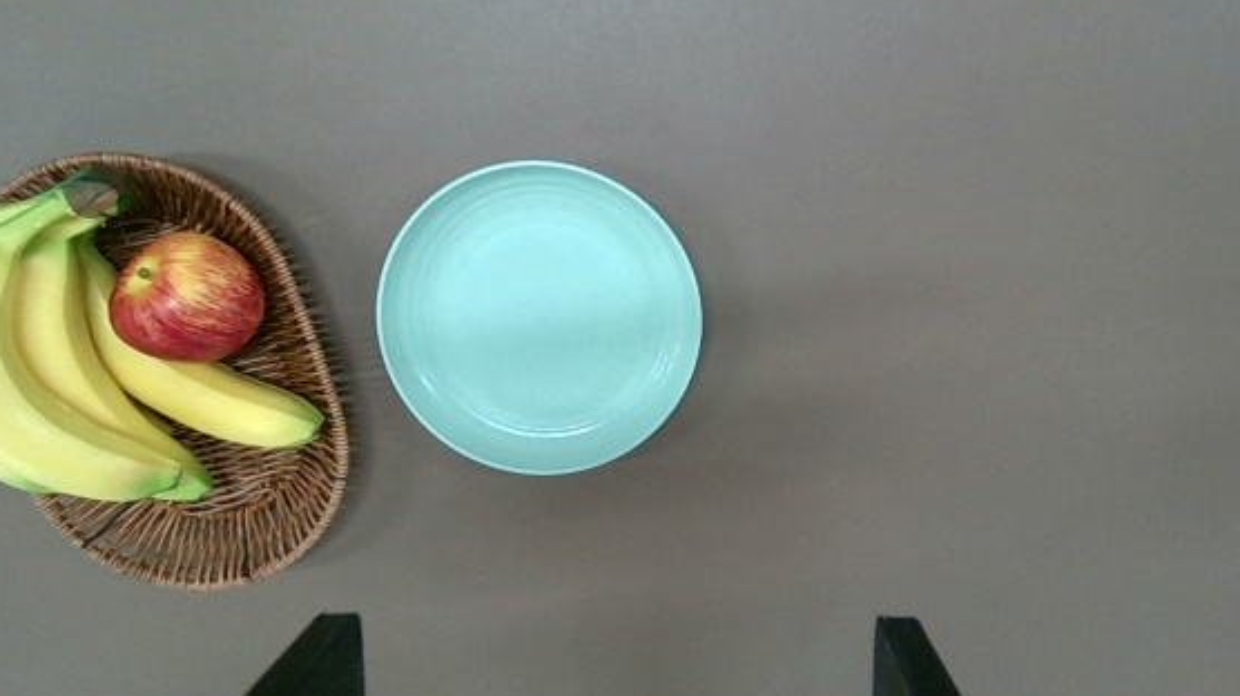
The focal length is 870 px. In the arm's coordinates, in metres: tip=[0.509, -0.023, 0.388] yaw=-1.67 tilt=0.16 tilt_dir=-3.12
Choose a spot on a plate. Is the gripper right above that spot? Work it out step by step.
Plate: at (538, 293)
Spot straight below the gripper: (646, 256)
Offset right in the image ≈ -0.069 m
Offset up in the image ≈ -0.023 m
Image right, in the arm's axes = (cos(yaw), sin(yaw)) = (cos(-1.67), sin(-1.67)) = (-0.099, -0.995)
Image up, in the arm's axes = (-sin(yaw), cos(yaw)) = (0.995, -0.099)
Move = offset right · image right + offset up · image up = -0.069 · (-0.099, -0.995) + (-0.023) · (0.995, -0.099) = (-0.016, 0.071) m
Goal = tip + move = (0.509, -0.023) + (-0.016, 0.071) = (0.493, 0.048) m
Distance to move = √((-0.016)² + 0.071²) = 0.073 m
Lined up (within 0.02 m)? 0.073 ≥ 0.02, so no
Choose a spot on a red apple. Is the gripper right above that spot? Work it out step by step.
Red apple: at (186, 304)
Spot straight below the gripper: (646, 256)
Offset right in the image ≈ -0.251 m
Offset up in the image ≈ -0.007 m
Image right, in the arm's axes = (cos(yaw), sin(yaw)) = (cos(-1.67), sin(-1.67)) = (-0.099, -0.995)
Image up, in the arm's axes = (-sin(yaw), cos(yaw)) = (0.995, -0.099)
Move = offset right · image right + offset up · image up = -0.251 · (-0.099, -0.995) + (-0.007) · (0.995, -0.099) = (0.018, 0.250) m
Goal = tip + move = (0.509, -0.023) + (0.018, 0.250) = (0.527, 0.227) m
Distance to move = √(0.018² + 0.250²) = 0.251 m
Lined up (within 0.02 m)? 0.251 ≥ 0.02, so no
